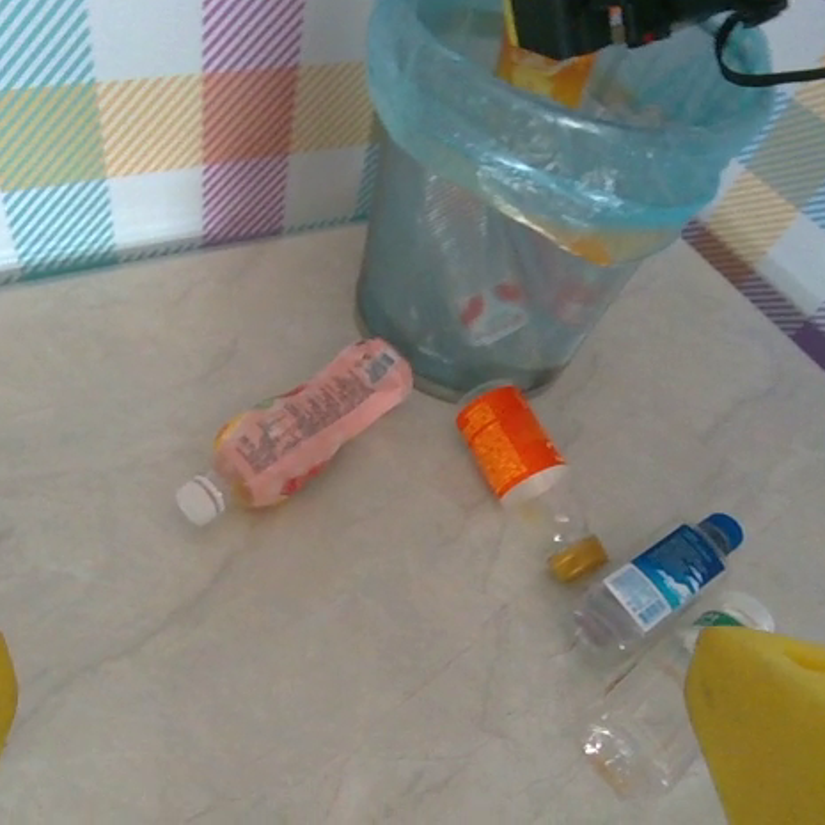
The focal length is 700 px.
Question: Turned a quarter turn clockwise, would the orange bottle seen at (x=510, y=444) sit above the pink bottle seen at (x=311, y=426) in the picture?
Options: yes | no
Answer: no

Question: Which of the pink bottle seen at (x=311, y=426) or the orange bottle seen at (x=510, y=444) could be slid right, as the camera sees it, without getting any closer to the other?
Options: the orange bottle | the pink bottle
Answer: the orange bottle

